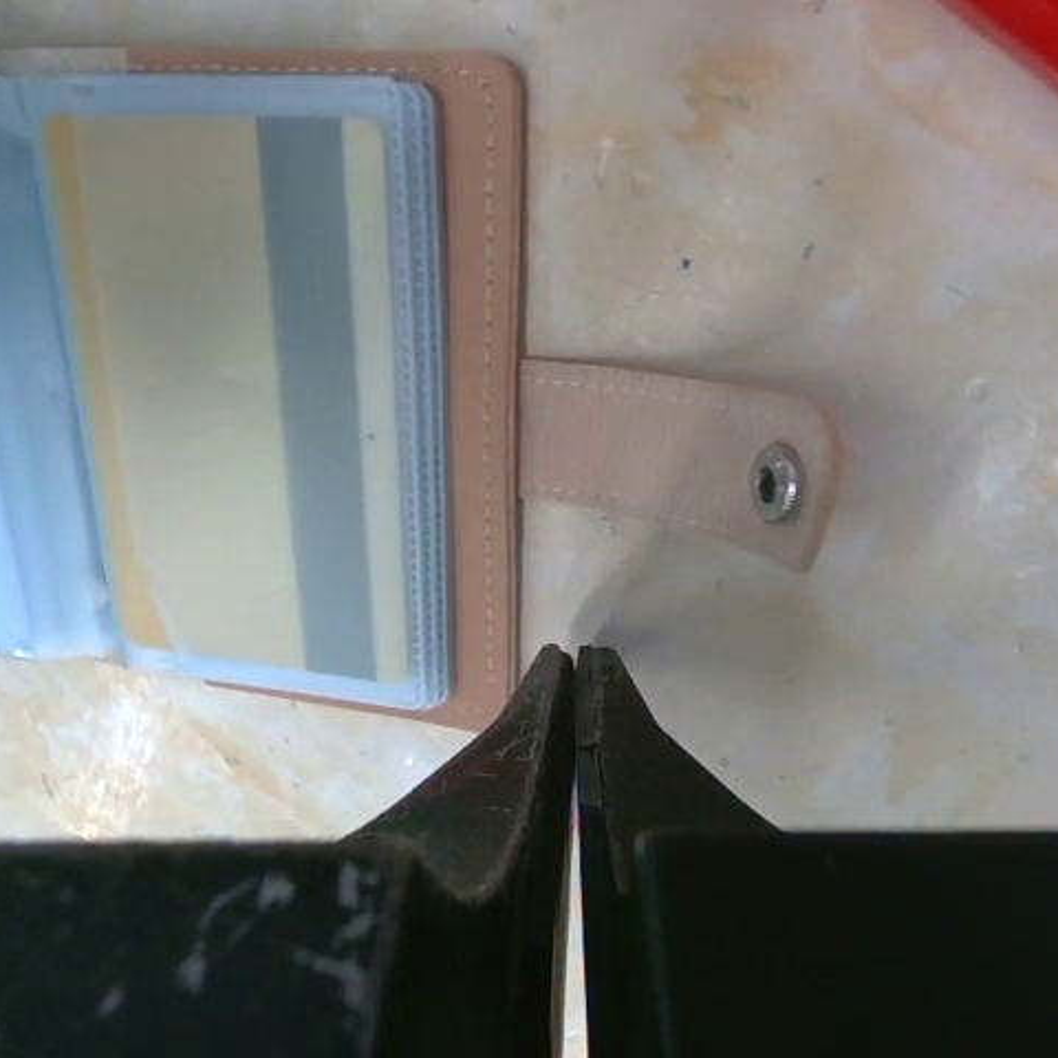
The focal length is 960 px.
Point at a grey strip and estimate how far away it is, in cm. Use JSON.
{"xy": [305, 166], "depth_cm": 13.1}
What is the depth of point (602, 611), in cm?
15.3
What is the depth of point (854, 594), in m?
0.142
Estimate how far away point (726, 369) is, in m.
0.136
